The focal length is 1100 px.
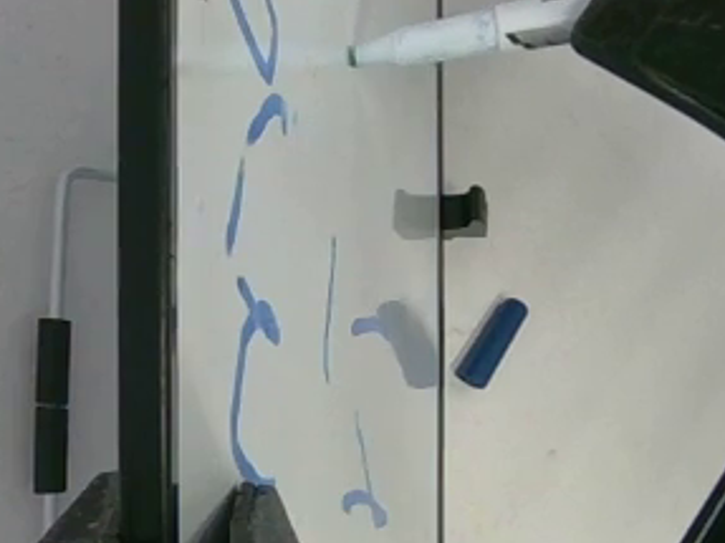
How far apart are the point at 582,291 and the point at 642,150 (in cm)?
7.7

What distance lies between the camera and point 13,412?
317 millimetres

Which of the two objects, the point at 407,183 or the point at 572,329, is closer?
the point at 407,183

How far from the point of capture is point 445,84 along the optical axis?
442mm

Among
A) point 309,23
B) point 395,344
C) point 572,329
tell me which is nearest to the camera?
point 309,23

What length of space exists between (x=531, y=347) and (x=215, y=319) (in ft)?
1.127

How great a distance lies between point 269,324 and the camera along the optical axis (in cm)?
16.1

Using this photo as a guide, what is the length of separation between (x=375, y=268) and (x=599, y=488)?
260mm

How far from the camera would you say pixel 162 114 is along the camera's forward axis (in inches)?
4.58

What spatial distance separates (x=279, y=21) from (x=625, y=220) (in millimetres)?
362

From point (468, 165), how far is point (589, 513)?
161mm

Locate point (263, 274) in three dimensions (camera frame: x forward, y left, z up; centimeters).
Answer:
(15.7, 1.4, 0.0)

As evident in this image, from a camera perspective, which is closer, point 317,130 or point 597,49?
point 317,130

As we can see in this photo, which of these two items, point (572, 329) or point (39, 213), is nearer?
point (39, 213)

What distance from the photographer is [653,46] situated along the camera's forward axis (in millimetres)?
221

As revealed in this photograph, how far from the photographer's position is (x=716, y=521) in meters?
0.543

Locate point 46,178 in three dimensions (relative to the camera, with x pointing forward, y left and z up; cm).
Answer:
(33.1, 9.7, 2.9)

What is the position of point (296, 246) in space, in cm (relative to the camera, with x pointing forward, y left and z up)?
(18.2, 1.1, 0.4)

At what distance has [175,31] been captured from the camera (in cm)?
11.9

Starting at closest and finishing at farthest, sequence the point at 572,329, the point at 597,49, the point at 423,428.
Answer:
the point at 597,49 < the point at 423,428 < the point at 572,329

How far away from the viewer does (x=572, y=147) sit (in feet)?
1.601

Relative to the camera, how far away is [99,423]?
33.3 centimetres

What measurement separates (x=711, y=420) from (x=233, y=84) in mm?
449
